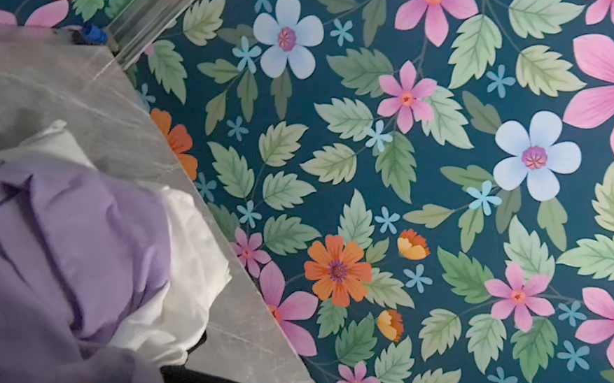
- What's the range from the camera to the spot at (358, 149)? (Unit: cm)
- Close to 54.1 cm.
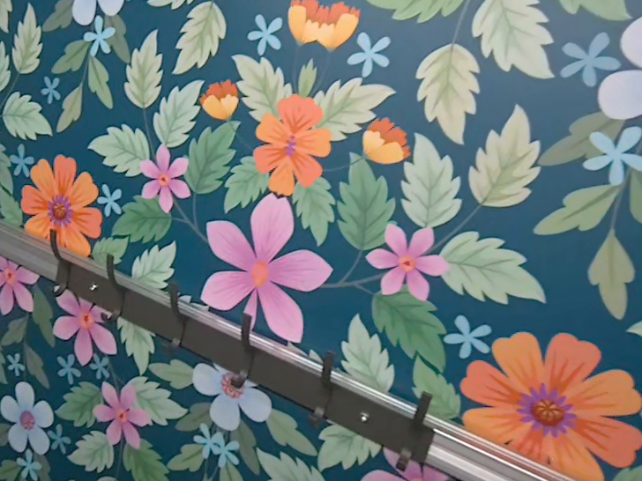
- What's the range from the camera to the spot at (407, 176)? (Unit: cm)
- Close to 52.7 cm.
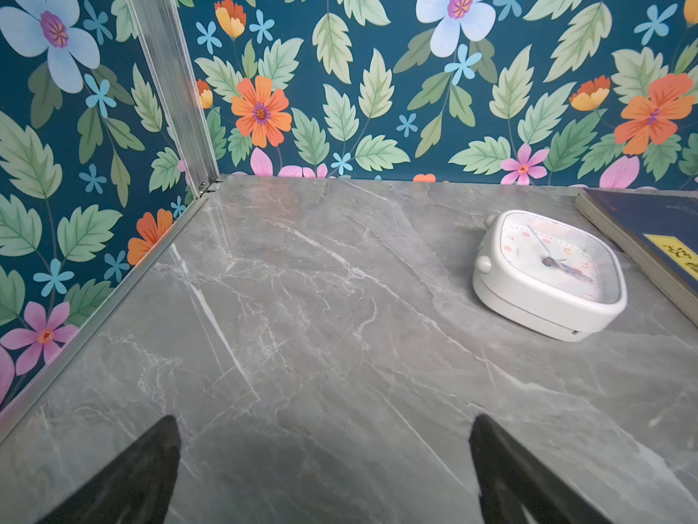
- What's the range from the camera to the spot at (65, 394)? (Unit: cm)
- Close to 18.5 cm.
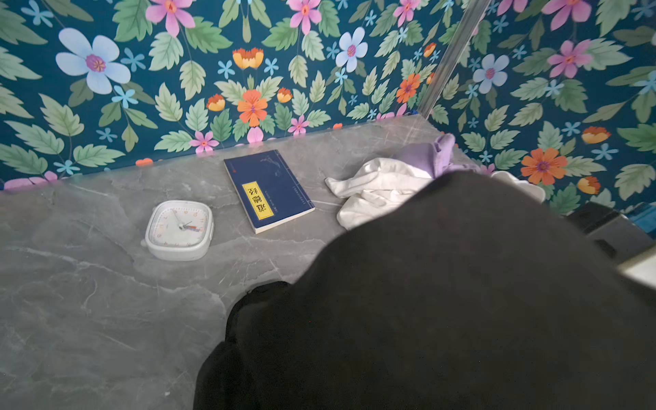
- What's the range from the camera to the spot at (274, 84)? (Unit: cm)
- Close to 52.5 cm.
